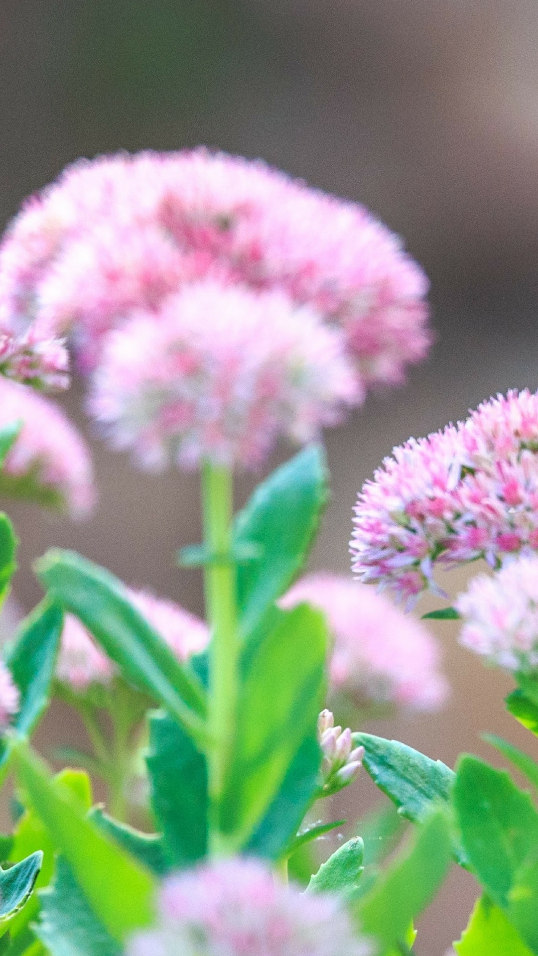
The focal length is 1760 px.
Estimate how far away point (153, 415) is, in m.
0.303
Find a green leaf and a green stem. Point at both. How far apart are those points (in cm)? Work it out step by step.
Green leaf: at (274, 715), depth ≈ 32.5 cm
Green stem: at (219, 634), depth ≈ 32.9 cm
Gap in the image plane ≈ 1.8 cm
Depth gap = 32.9 − 32.5 = 0.4 cm
Total distance = √(gap in the image plane² + depth gap²) = √(1.8² + 0.4²) = 1.8 cm
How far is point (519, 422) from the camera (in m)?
0.398
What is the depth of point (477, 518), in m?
0.385
